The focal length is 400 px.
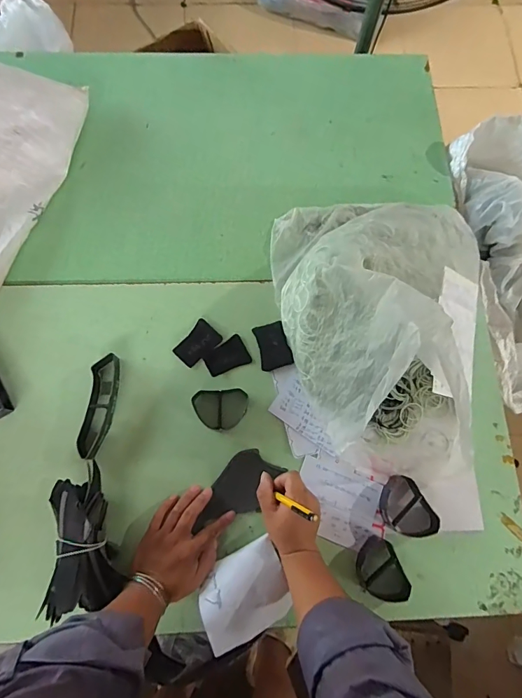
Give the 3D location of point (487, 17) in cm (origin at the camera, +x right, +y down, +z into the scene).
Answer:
(109.7, -160.3, 190.2)

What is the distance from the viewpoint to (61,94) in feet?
2.353

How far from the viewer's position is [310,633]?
446 mm

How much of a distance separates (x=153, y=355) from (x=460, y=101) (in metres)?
1.606

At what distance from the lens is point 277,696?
890 millimetres

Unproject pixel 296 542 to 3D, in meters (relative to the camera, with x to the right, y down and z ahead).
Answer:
(0.048, 0.260, 0.549)

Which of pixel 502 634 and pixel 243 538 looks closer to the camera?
pixel 243 538

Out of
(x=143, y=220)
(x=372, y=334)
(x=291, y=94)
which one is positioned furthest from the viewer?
(x=291, y=94)

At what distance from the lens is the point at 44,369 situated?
0.649 m

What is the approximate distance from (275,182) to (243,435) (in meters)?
0.475

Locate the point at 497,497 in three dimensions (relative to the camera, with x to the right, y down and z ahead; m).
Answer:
(0.367, 0.230, 0.626)

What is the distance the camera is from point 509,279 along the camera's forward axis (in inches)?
30.35

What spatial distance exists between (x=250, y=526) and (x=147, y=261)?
47.8 cm

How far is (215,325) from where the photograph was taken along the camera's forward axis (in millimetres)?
676

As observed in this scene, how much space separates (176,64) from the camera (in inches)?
32.69

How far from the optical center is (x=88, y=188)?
0.749 metres

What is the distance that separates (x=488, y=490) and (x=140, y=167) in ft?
2.712

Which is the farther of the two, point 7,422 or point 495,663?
point 495,663

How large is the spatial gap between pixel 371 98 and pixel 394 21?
151.0cm

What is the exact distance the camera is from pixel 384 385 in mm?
516

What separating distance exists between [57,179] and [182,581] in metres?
0.708

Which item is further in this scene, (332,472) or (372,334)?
(332,472)

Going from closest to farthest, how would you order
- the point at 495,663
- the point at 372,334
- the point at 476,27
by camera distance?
the point at 372,334 → the point at 495,663 → the point at 476,27
